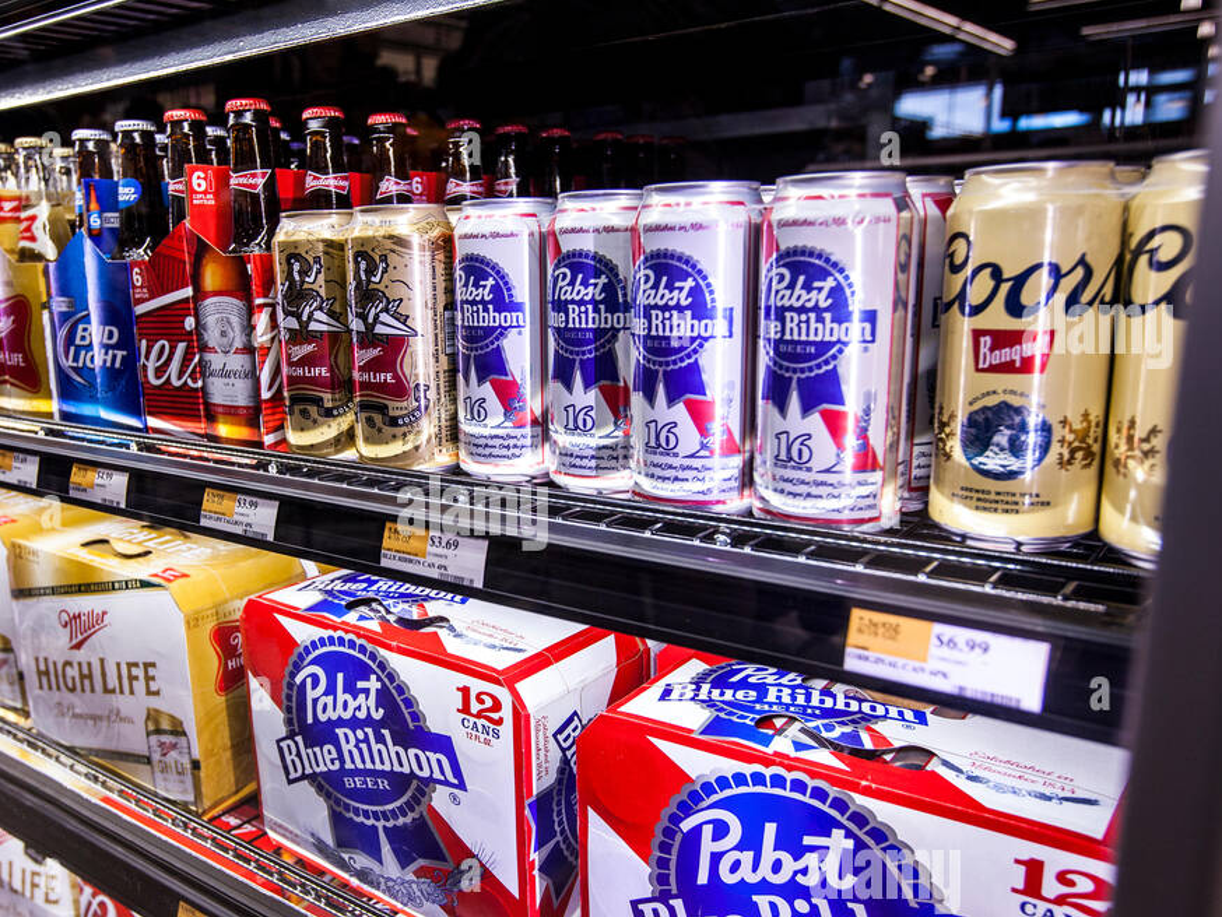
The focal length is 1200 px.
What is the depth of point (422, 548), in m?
0.652
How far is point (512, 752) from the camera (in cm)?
71.8
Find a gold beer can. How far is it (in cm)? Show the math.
Pixel: (1149, 351)
Edges: (1127, 555), (1175, 154)
Apparent size = sqrt((1175 - 1127)**2 + (555 - 154)**2) = 404 px
True size ~ 15.6 cm
Distance = focal length * true size / apparent size = 1200 * 15.6 / 404 = 46.3 cm
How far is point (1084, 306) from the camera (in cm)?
47.6
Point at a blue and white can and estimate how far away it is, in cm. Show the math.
Pixel: (835, 350)
Edges: (828, 523), (846, 171)
Apparent size = sqrt((846 - 828)**2 + (523 - 171)**2) = 352 px
True size ~ 15.6 cm
Distance = focal length * true size / apparent size = 1200 * 15.6 / 352 = 53.2 cm
